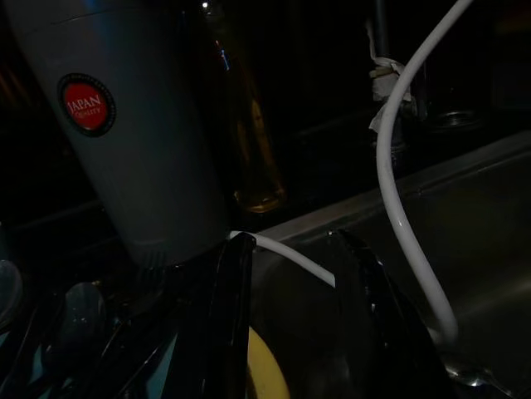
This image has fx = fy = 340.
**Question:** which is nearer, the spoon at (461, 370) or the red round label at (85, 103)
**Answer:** The red round label is nearer the lens.

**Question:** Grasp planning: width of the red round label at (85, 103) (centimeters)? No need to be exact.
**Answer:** Best guess: 3 cm.

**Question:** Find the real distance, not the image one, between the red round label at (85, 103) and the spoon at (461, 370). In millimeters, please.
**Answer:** Estimated: 463 mm.

